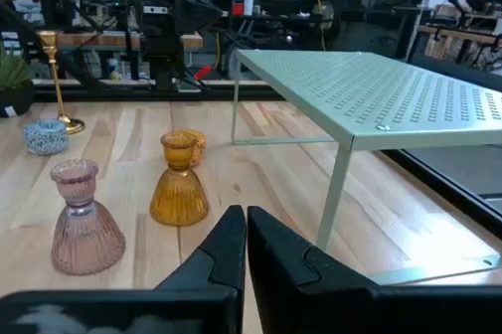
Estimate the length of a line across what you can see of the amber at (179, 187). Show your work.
True size ~ 10.4 cm
Endpoints: (179, 130), (179, 225)
Size in pixels = 225 - 130 = 95 px
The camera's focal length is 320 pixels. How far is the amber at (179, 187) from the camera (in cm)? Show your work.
Distance = focal length * true size / size in pixels = 320 * 10.4 / 95 = 35.0 cm
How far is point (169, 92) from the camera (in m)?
0.74
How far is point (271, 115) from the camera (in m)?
0.69
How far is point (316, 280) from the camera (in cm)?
6.1
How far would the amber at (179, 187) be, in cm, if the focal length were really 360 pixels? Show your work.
Distance = focal length * true size / size in pixels = 360 * 10.4 / 95 = 39.4 cm
